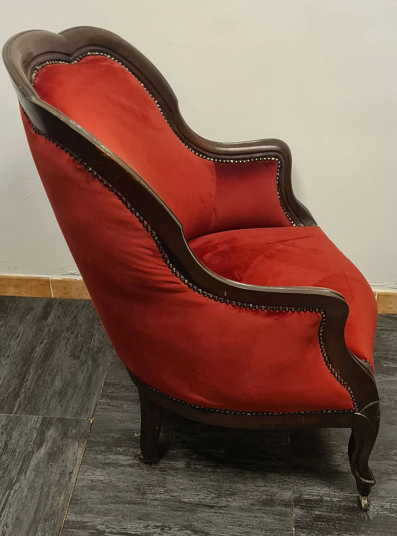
Quick check: how far is the armrest seen at [252, 183] from the backrest cushion seen at [134, 132], in m? Round it. Return JSON.
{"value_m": 0.3}
Which is at less depth: the backrest cushion seen at [134, 132] or the armrest seen at [252, 183]? Return JSON.
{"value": "backrest cushion"}
i need the depth for the seat cushion seen at [295, 270]
Answer in m. Round it. Return JSON.
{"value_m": 1.4}
